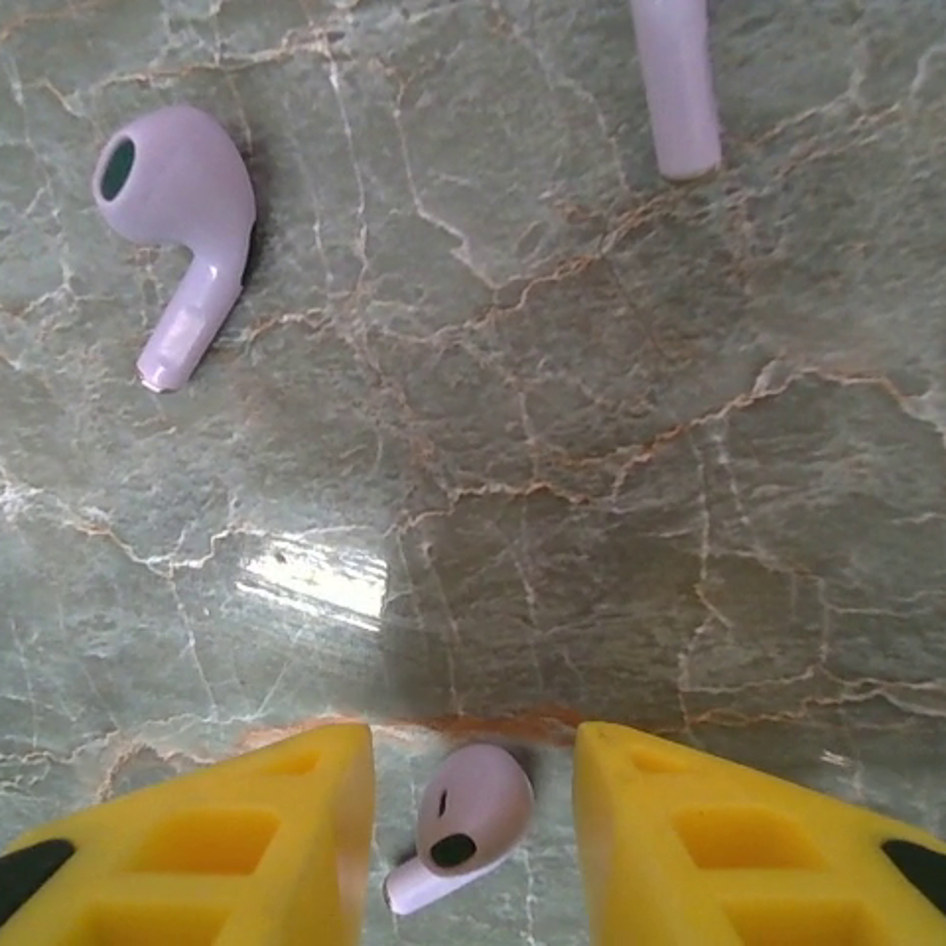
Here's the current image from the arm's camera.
### How wide is the pale lilac earbud where the fingers would close on it? (Unit: inches)
0.4 inches

